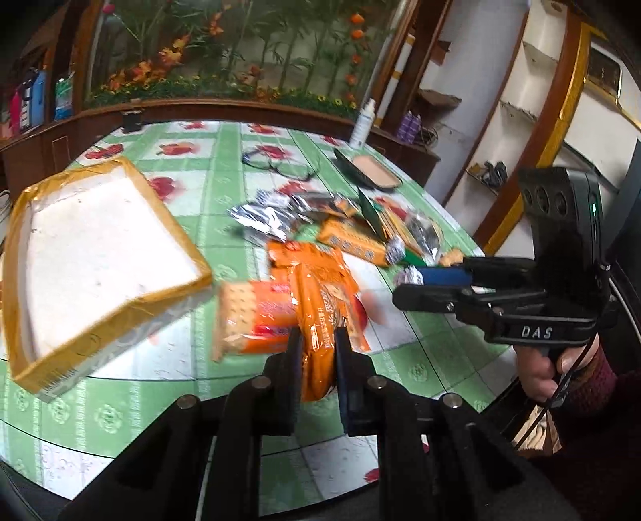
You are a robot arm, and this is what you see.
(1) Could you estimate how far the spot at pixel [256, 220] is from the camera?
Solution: The spot at pixel [256, 220] sits about 23.9 centimetres away.
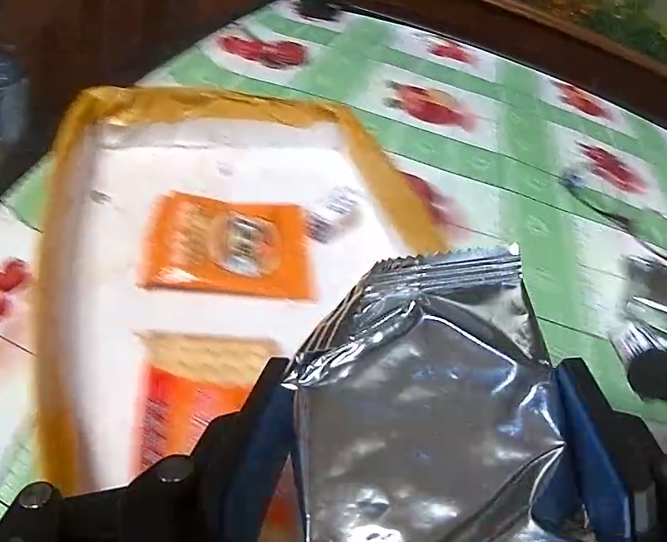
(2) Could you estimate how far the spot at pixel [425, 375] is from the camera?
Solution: The spot at pixel [425, 375] sits about 11.2 centimetres away.
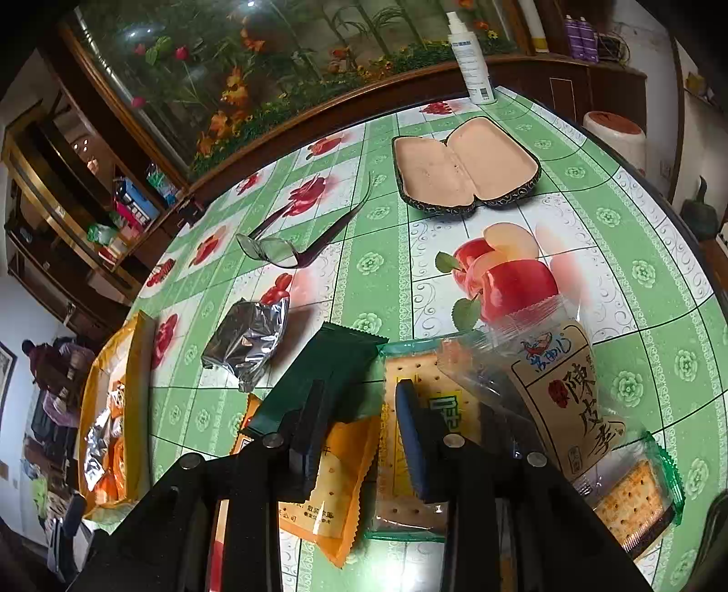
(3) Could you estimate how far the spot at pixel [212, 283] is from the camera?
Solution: The spot at pixel [212, 283] sits about 32.8 centimetres away.
